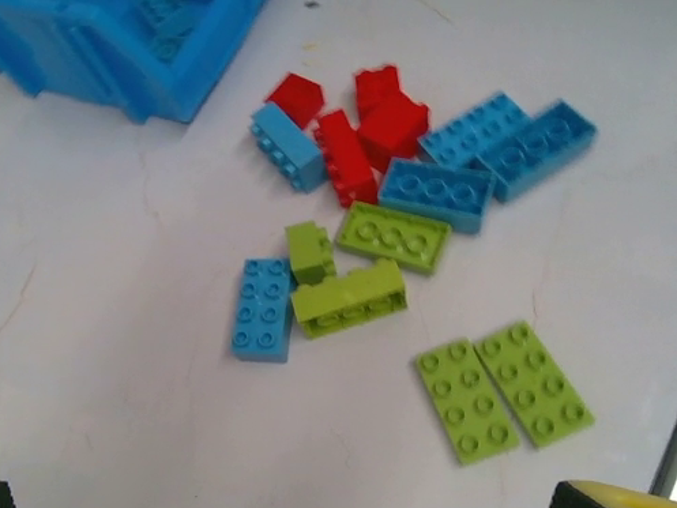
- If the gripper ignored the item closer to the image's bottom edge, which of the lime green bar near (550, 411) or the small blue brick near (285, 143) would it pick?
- the small blue brick
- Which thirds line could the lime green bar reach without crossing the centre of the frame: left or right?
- right
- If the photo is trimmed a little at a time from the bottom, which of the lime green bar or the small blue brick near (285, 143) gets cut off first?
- the lime green bar
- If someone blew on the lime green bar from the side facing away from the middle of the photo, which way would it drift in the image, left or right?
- left
